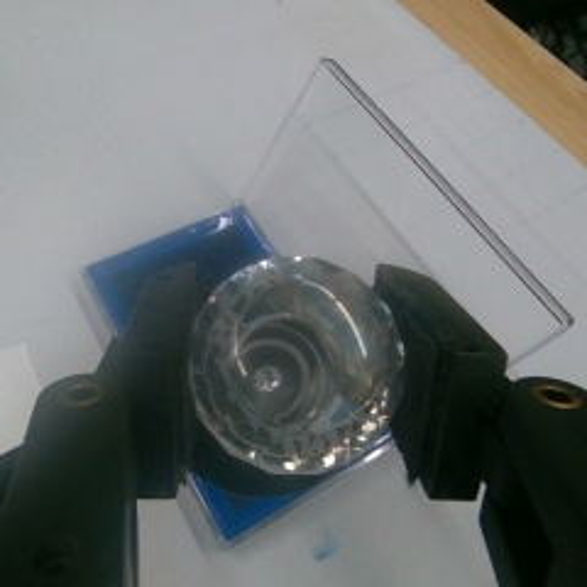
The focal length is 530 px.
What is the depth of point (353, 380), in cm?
8.4
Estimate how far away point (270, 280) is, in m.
0.088
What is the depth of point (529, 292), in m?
0.173
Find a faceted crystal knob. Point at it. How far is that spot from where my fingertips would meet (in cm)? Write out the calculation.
Where the fingertips would meet: pixel (285, 324), depth ≈ 11.2 cm
Faceted crystal knob: pixel (297, 348), depth ≈ 8.6 cm
Forward = object depth - fingertip depth = 8.6 - 11.2 = -2.6 cm
Right of the fingertips ≈ 0.0 cm
Down from the fingertips ≈ 0.2 cm
Total distance = √(forward² + right² + down²) = √((-2.6)² + 0.0² + 0.2²) = 2.6 cm
